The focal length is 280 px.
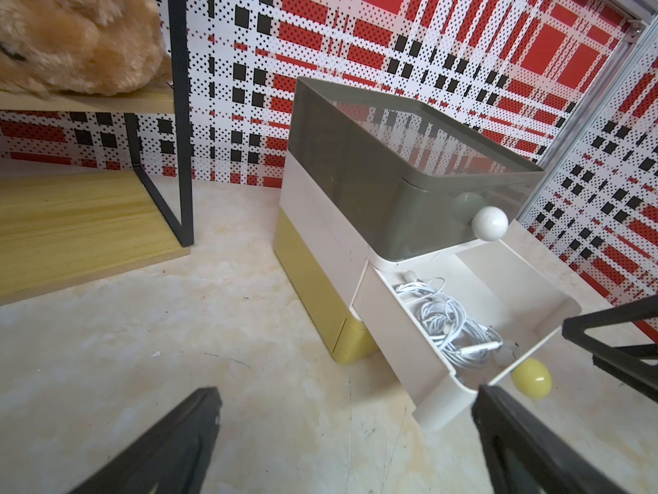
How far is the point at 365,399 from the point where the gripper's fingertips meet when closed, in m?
0.212

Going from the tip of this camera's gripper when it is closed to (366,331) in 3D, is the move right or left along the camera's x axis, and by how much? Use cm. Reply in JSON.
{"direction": "right", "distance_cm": 3.0}

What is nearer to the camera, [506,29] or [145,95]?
[145,95]

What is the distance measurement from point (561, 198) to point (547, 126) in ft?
0.585

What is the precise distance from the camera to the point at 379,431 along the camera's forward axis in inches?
10.32

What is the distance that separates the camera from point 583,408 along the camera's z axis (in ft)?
1.094

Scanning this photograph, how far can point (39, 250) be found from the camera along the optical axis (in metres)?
0.309

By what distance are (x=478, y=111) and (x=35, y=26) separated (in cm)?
67.2

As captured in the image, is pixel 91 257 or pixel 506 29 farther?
pixel 506 29

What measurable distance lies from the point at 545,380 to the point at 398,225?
0.165 meters

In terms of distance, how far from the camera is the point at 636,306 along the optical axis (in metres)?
0.186

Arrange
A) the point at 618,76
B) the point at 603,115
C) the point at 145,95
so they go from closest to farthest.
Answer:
1. the point at 145,95
2. the point at 618,76
3. the point at 603,115

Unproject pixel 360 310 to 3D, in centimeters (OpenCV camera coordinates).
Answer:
(2.9, 5.3, 24.9)

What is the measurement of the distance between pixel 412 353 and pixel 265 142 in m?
0.454

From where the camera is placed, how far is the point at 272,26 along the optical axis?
1.368 ft

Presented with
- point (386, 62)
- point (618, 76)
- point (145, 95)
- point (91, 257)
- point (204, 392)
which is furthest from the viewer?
point (618, 76)

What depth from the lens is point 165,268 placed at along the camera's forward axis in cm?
34.4

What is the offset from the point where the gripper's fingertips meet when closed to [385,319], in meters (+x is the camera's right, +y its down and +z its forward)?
(0.040, 0.005, 0.126)

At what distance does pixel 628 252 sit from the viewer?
22.06 inches

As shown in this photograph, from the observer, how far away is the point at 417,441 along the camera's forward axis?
0.262 meters

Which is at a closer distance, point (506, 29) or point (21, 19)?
point (21, 19)

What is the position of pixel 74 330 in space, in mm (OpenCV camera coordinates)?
(-232, 71, 270)

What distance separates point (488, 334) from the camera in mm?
263

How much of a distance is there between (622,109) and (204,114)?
0.865 m

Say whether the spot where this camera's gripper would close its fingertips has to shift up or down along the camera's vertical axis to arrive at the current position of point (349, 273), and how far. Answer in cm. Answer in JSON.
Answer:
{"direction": "up", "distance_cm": 2.7}

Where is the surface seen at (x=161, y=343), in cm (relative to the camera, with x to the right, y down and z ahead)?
(-15.9, 8.7, 27.8)

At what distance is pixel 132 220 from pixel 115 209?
30mm
